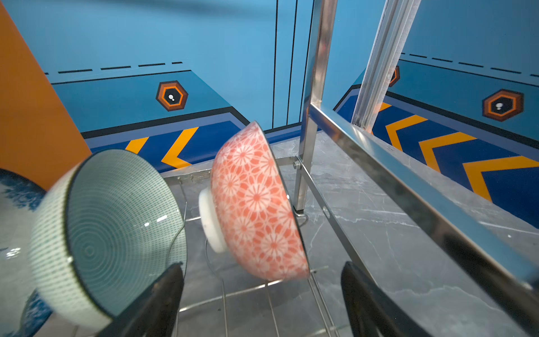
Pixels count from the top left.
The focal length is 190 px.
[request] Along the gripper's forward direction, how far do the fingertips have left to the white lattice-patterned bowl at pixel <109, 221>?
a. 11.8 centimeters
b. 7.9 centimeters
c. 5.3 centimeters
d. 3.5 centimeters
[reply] c
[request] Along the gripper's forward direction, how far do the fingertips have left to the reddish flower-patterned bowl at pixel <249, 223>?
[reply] 1.6 centimeters
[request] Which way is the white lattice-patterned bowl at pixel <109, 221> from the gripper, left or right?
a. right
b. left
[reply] b
